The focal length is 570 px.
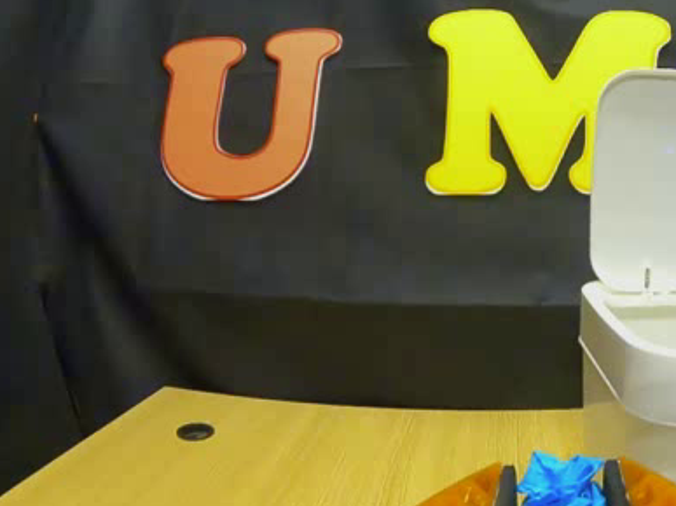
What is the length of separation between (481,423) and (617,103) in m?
0.52

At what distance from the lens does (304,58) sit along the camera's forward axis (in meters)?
0.78

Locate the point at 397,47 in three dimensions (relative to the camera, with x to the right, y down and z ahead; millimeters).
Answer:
(66, -323, 736)

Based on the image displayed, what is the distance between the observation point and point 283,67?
785 millimetres

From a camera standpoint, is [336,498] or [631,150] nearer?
[631,150]

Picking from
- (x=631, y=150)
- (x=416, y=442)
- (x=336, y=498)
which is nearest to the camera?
(x=631, y=150)

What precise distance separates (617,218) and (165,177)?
0.68m

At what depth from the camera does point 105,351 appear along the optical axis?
0.89 metres

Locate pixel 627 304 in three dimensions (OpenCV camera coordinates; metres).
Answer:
(0.206, 0.045, 0.362)

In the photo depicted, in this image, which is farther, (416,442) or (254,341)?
(254,341)

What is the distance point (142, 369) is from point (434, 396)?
481 millimetres

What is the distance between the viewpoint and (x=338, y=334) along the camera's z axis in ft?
2.54

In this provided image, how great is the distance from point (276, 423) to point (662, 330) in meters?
0.54

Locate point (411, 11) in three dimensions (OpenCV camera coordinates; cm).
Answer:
(7.9, -38.4, 72.2)

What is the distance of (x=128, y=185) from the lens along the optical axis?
855 mm

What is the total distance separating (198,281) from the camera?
82.9 cm

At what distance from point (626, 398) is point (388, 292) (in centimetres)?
51.9

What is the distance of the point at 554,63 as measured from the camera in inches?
25.92

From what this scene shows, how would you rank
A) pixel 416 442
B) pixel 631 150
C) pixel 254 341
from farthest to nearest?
pixel 254 341 → pixel 416 442 → pixel 631 150

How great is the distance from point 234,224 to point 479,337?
0.39m

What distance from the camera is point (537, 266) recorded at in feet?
2.26

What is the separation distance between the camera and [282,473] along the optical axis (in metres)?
0.59

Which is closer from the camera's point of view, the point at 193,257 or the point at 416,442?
the point at 416,442
